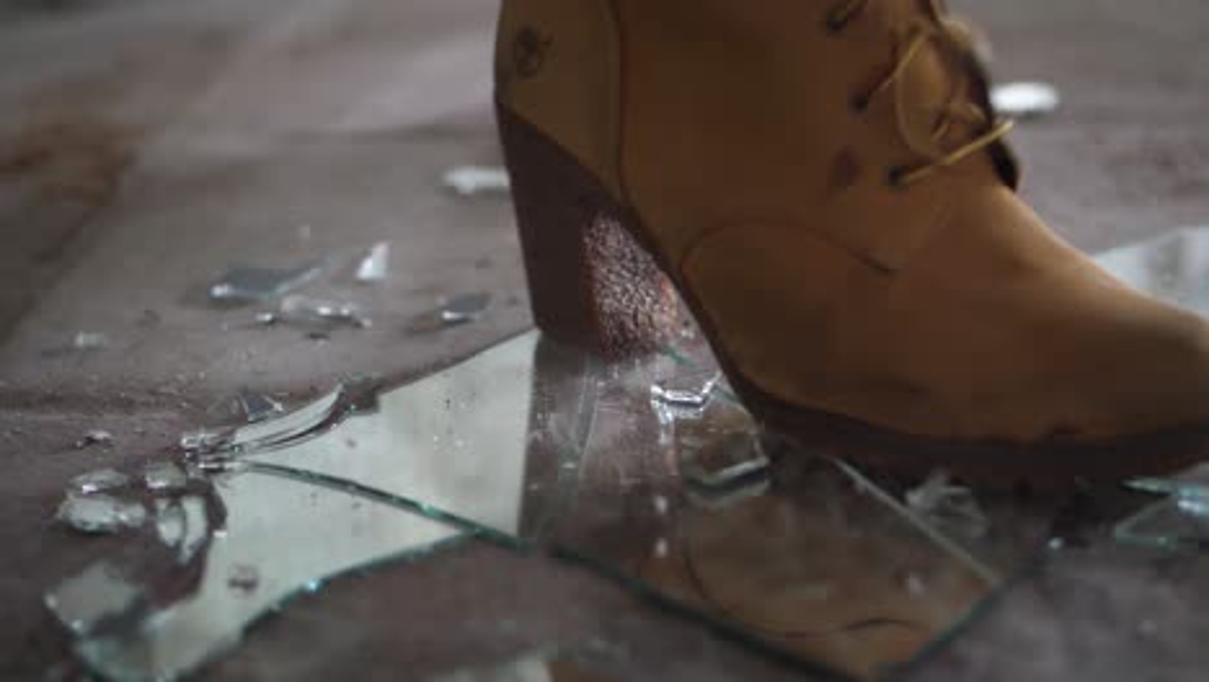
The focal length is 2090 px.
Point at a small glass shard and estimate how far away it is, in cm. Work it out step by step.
Pixel: (262, 282)
Edges: (210, 293), (321, 269)
Apparent span = √((321 − 210)² + (293 − 269)²) = 114 px
Real span ≈ 4.3 cm
Depth = focal length × real span ÷ apparent span = 2090 × 4.3 ÷ 114 = 78.8 cm
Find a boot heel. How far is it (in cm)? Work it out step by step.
Pixel: (582, 251)
Edges: (499, 107), (639, 352)
Apparent span = √((639 − 499)² + (352 − 107)²) = 282 px
Real span ≈ 9.0 cm
Depth = focal length × real span ÷ apparent span = 2090 × 9.0 ÷ 282 = 66.7 cm
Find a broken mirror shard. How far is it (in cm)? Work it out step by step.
Pixel: (264, 430)
Edges: (184, 450), (339, 406)
Apparent span = √((339 − 184)² + (450 − 406)²) = 161 px
Real span ≈ 5.1 cm
Depth = focal length × real span ÷ apparent span = 2090 × 5.1 ÷ 161 = 66.2 cm
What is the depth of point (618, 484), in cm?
60.9
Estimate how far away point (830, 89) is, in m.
0.581
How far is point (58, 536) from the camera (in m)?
0.616
